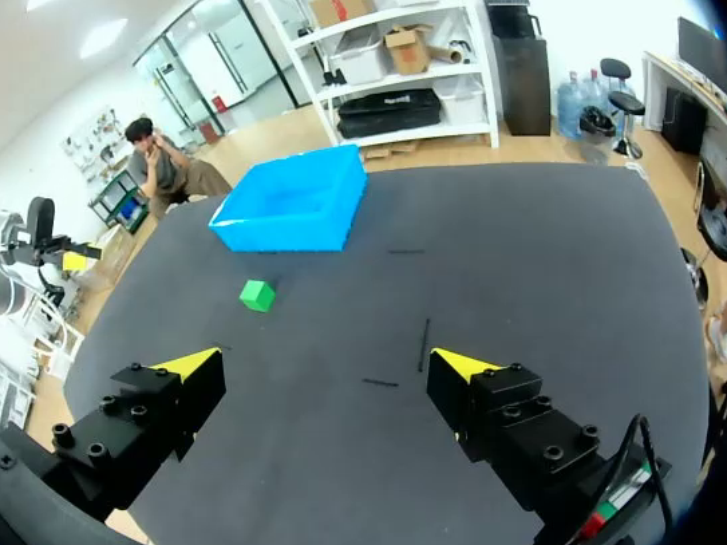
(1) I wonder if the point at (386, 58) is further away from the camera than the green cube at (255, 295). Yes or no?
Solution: Yes
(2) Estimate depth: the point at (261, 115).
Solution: The depth of the point at (261, 115) is 3348 mm.
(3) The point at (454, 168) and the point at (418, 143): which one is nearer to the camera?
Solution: Measured from the camera, the closer of the point at (454, 168) and the point at (418, 143) is the point at (454, 168).
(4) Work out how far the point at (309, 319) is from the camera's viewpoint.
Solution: The depth of the point at (309, 319) is 334 mm.
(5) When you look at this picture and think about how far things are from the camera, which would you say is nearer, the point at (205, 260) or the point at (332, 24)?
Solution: In the depth comparison of the point at (205, 260) and the point at (332, 24), the closer one is the point at (205, 260).
